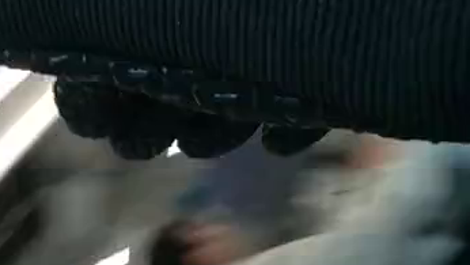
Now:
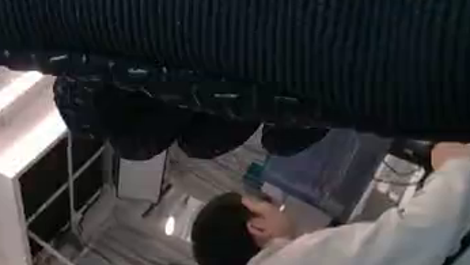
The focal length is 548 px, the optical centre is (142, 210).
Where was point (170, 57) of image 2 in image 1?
on the gripper
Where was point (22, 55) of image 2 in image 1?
on the gripper
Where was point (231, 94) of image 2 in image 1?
on the gripper
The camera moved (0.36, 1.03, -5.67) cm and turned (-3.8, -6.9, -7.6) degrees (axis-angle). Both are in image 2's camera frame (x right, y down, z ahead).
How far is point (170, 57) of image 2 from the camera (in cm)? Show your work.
In image 1: it moves with the camera, so can't triangulate
Depth ~ 7.6 cm
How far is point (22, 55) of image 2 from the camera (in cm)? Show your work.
In image 1: it moves with the camera, so can't triangulate
Depth ~ 8.6 cm
